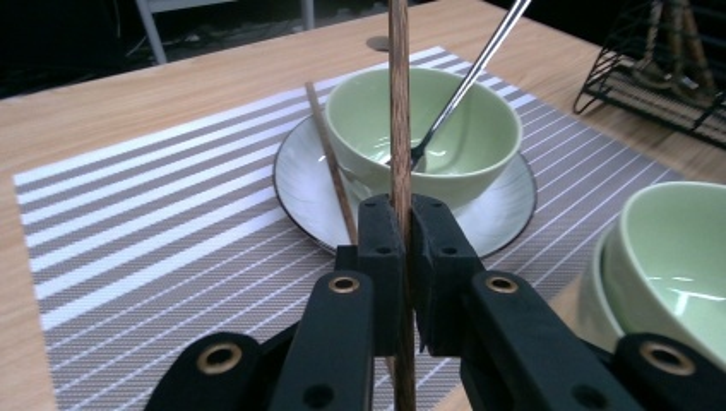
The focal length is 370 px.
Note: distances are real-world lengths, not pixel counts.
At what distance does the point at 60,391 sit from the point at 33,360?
0.031m

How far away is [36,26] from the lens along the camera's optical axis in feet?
4.419

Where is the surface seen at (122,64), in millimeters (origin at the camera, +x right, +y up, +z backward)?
(-929, 544, -1420)

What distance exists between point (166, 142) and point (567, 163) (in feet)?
1.373

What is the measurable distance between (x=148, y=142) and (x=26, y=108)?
0.124m

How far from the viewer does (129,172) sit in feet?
1.049

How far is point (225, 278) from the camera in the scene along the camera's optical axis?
26.6 cm

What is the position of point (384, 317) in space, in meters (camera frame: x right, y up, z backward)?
(0.004, -0.023, -0.077)

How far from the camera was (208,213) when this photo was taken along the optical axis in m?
0.306

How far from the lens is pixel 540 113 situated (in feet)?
1.570

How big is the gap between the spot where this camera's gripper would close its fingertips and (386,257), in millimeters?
36

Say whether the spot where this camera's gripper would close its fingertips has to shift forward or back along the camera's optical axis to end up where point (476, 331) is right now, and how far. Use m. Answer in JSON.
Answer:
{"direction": "back", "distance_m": 0.046}

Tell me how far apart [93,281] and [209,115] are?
8.35 inches

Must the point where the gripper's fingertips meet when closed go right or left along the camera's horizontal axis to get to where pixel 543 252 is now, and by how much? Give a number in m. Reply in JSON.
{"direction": "right", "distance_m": 0.148}

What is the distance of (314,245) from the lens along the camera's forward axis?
30.4cm

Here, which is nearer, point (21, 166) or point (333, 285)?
point (333, 285)

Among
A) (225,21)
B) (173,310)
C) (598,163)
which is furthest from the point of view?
(225,21)

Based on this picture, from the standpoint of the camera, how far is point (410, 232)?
0.331ft

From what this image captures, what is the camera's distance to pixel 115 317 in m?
0.235

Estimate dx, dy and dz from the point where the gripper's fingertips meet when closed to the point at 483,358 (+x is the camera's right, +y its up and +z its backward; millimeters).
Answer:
(13, -22, 43)

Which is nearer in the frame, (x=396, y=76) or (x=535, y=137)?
(x=396, y=76)

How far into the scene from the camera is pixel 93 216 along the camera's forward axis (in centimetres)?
28.4

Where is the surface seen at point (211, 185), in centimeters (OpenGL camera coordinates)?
(-13.5, 1.7, -32.9)

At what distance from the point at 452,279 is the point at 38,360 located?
263 millimetres

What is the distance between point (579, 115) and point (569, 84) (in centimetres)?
8.4

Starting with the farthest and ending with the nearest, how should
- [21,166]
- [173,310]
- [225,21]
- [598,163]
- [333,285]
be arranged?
[225,21]
[598,163]
[21,166]
[173,310]
[333,285]
